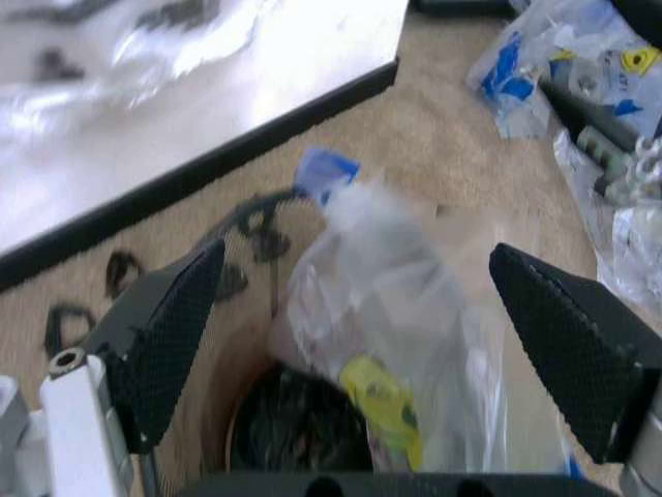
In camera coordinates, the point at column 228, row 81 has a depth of 20.4 in.
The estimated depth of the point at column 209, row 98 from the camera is 20.3 in.
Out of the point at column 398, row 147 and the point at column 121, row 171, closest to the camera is the point at column 121, row 171.
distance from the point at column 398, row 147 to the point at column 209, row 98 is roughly 15.3 in
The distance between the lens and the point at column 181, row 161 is 21.5 in.
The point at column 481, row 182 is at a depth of 27.7 in.
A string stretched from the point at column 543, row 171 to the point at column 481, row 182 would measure 6.3 in.
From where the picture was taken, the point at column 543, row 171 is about 29.2 in away.
